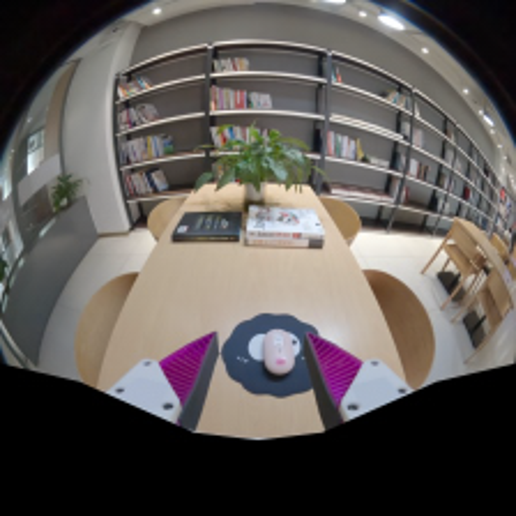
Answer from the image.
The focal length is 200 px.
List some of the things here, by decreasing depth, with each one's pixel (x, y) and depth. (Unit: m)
white book: [160, 180], 2.005 m
wooden chair: [346, 219], 1.000 m
wooden chair: [160, 217], 0.983 m
black book: [194, 226], 0.708 m
white book: [263, 222], 0.704 m
white book: [302, 243], 0.673 m
green potted plant: [270, 157], 0.621 m
wooden table: [183, 293], 0.504 m
wooden chair: [408, 321], 0.501 m
black mouse pad: [240, 353], 0.381 m
pink computer mouse: [277, 346], 0.362 m

